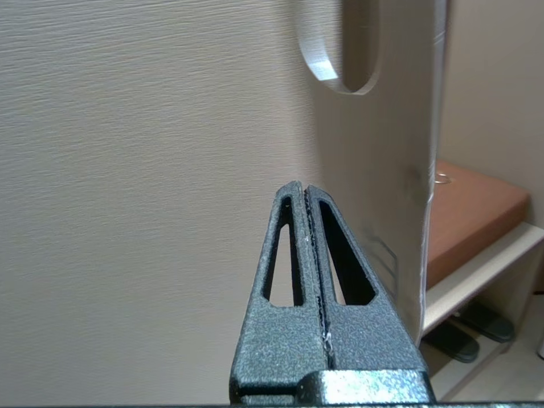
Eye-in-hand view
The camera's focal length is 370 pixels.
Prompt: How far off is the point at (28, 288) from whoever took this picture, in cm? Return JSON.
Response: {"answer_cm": 15.6}

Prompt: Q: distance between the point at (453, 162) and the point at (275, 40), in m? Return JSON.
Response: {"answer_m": 0.971}

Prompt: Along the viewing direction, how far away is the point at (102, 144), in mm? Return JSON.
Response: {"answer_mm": 152}

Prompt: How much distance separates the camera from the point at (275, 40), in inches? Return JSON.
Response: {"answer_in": 7.1}

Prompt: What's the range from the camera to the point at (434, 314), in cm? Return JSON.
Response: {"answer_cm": 70.3}

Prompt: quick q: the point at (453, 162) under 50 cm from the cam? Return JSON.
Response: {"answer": false}

